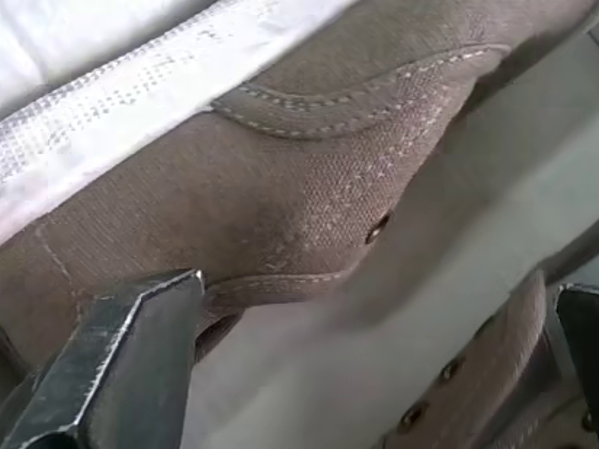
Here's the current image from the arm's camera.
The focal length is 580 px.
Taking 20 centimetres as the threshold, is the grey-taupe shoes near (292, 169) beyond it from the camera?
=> No
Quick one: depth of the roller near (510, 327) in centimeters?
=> Not in view
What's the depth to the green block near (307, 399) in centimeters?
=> No green block in view
